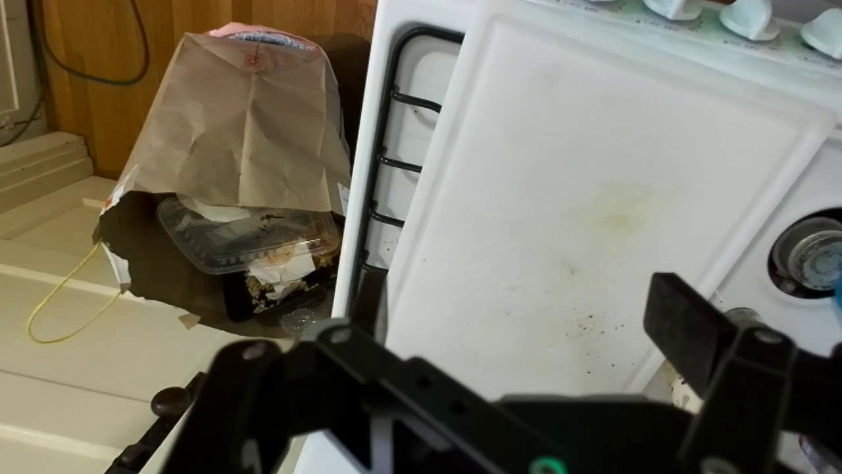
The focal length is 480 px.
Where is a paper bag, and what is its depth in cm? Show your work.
Location: (241, 145)
Edge pixels: (140, 132), (315, 211)
Apparent size = sqrt((315 - 140)^2 + (211 - 132)^2) = 192 px
Real size: about 23.2 cm
Depth = focal length * real size / apparent size = 480 * 23.2 / 192 = 58.0 cm
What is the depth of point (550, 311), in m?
0.463
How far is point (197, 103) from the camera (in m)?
0.641
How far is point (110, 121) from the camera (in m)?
1.555
